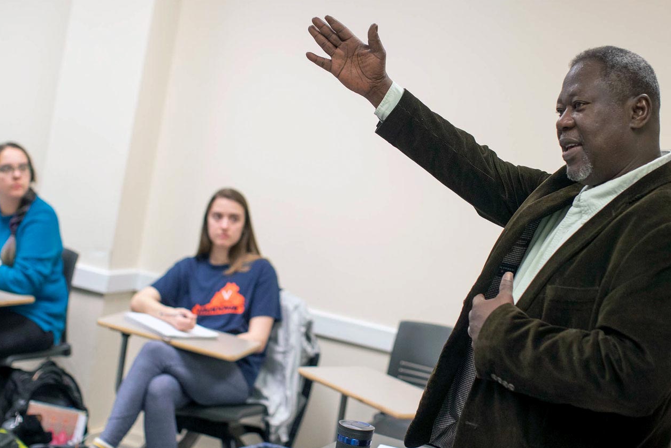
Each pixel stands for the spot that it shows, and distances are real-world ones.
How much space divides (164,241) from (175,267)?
661 mm

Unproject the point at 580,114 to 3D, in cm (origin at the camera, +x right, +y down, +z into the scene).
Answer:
(44, -20, 123)

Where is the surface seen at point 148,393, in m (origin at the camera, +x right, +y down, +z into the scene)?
(-0.77, 0.69, 2.80)

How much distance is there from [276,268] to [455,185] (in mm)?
2358

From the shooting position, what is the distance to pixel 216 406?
288 centimetres

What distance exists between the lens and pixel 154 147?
13.0 ft

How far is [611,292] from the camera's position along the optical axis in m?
1.04

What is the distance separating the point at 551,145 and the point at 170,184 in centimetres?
212

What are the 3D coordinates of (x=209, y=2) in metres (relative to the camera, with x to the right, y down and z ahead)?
(-0.73, -1.28, 3.92)

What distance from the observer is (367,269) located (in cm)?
352

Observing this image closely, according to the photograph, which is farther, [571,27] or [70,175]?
[70,175]

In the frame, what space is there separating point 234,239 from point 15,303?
39.2 inches

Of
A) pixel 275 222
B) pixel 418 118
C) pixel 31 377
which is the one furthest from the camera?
pixel 275 222

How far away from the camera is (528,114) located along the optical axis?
3264 mm

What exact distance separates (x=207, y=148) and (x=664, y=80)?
237 centimetres

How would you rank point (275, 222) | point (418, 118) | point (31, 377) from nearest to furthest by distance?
point (418, 118)
point (31, 377)
point (275, 222)

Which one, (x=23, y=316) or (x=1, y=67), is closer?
(x=23, y=316)

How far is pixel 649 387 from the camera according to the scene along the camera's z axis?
39.0 inches

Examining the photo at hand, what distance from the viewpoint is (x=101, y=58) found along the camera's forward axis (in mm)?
3755

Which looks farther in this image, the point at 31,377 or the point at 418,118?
the point at 31,377

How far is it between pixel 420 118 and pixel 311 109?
2338 mm

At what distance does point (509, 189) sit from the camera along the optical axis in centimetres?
149

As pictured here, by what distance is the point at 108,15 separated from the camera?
3.74m
